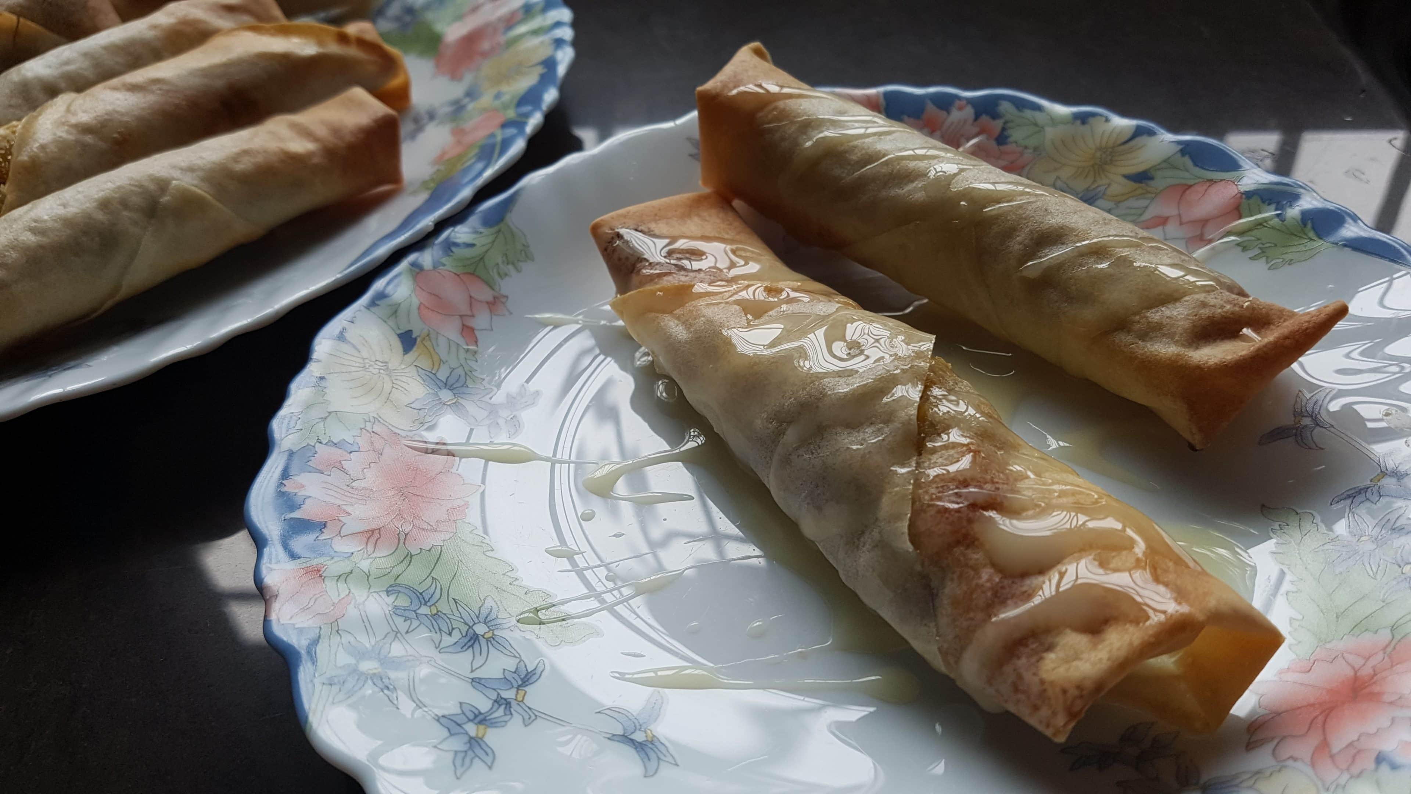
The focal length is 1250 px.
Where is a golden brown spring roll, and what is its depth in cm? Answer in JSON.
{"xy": [930, 487], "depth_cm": 17.1}
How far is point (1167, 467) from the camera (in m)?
0.197
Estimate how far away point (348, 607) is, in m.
0.178
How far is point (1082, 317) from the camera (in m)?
0.202
